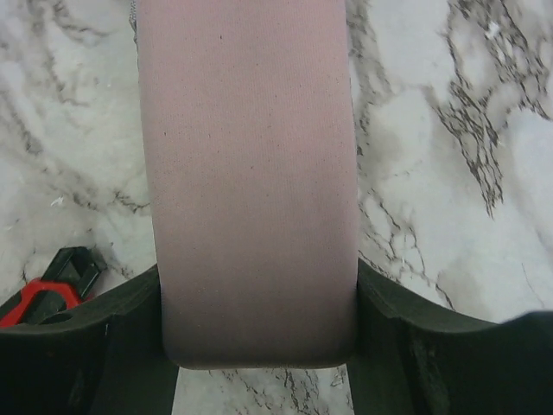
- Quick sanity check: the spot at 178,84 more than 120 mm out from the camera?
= No
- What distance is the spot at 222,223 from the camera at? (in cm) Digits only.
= 9.7
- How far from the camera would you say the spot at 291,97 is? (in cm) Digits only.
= 9.6
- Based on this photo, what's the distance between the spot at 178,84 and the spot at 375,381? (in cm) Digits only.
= 9.7
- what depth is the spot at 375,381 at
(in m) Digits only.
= 0.087
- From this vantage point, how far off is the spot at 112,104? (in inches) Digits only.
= 6.1
